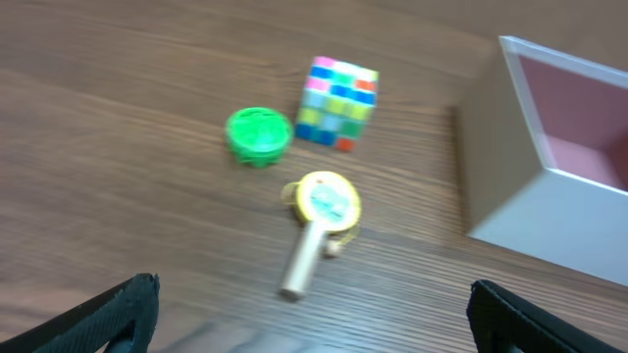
Would a 12 cm advance along the gripper axis move the fingertips beyond the level of the colourful cube at (339, 101)?
(A) No
(B) Yes
A
In this wrist camera shot, should the green disc be moved to the right or to the left to line up with the gripper?
(A) right
(B) left
A
Which sideways move, left or right, gets the gripper away from the colourful cube at (339, 101)?
(A) left
(B) right
A
If we drive the gripper forward 40 cm, do the fingertips go past the point where they'd be even with the green disc?
(A) No
(B) Yes
B
